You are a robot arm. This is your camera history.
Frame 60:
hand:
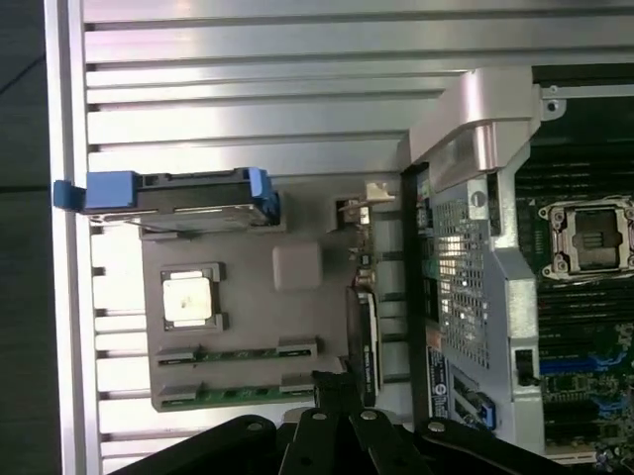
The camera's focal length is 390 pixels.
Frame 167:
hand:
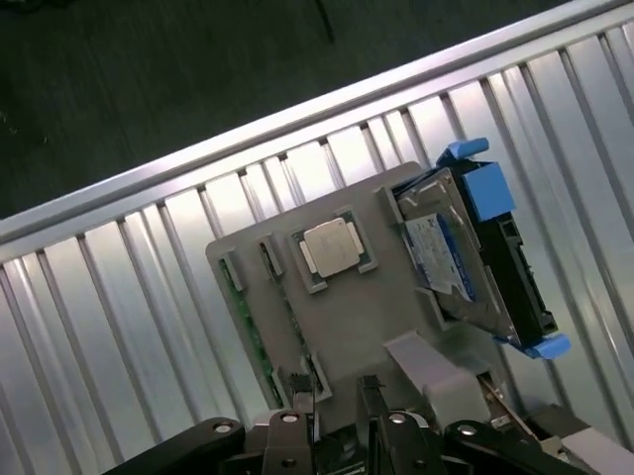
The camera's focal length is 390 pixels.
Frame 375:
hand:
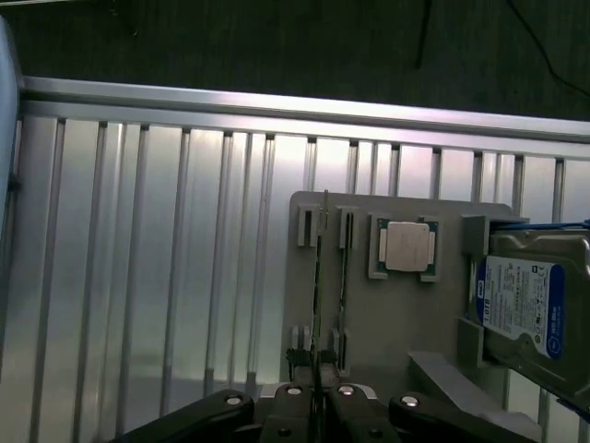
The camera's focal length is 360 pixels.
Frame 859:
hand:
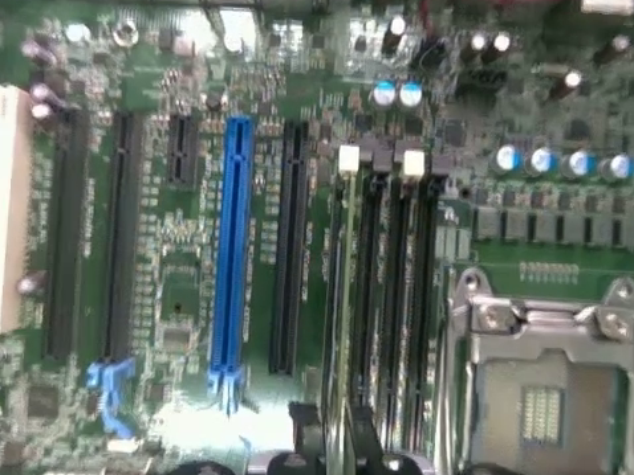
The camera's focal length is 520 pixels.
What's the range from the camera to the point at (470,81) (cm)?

18.3

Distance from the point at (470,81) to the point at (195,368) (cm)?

14.2

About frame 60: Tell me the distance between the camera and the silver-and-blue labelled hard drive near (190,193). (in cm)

22.3

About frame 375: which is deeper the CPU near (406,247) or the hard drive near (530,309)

CPU

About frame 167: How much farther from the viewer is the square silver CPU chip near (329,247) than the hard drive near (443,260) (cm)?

7.4

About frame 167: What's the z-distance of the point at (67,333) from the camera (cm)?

35.3

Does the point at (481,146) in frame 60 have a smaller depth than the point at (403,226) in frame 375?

Yes

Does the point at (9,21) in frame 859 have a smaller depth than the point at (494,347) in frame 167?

Yes

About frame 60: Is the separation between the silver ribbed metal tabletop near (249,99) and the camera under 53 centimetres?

Yes

